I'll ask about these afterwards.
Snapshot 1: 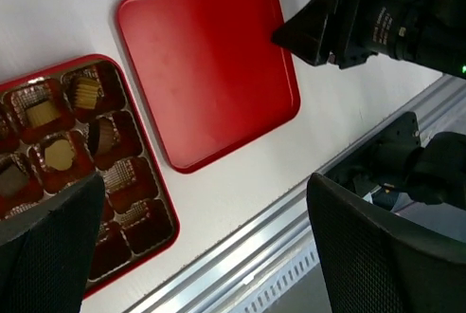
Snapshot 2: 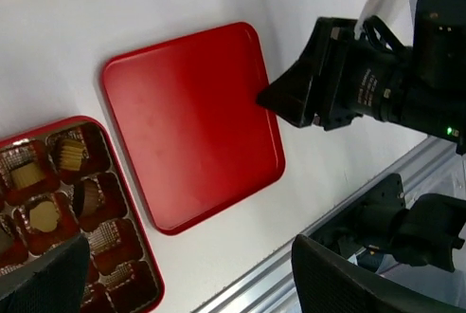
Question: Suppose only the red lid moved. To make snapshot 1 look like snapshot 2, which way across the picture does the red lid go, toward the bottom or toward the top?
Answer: toward the bottom

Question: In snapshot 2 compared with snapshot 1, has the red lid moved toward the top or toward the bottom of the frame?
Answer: toward the bottom

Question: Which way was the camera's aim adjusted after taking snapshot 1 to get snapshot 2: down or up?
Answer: up

